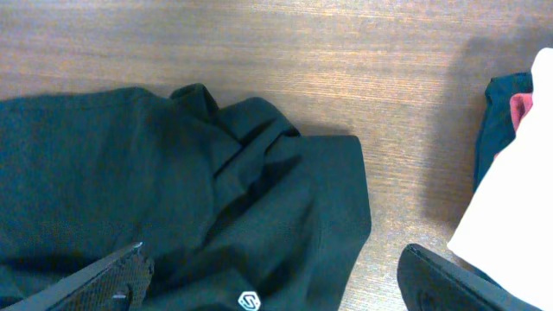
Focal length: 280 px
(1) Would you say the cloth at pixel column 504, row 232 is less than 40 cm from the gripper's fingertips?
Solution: yes
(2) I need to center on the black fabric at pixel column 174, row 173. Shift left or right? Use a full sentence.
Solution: Relative to the gripper, the black fabric at pixel column 174, row 173 is on the left.
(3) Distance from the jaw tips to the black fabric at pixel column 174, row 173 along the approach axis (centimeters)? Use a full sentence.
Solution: Depth-wise, along the approach, the black fabric at pixel column 174, row 173 lies in front of the fingers by 20.0 cm.
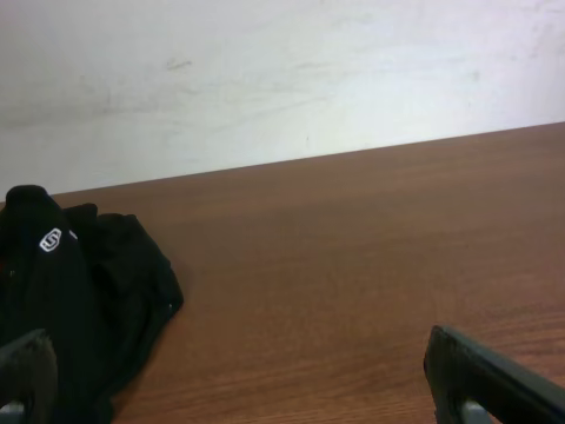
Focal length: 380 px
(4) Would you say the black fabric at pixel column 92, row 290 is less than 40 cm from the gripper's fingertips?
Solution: yes
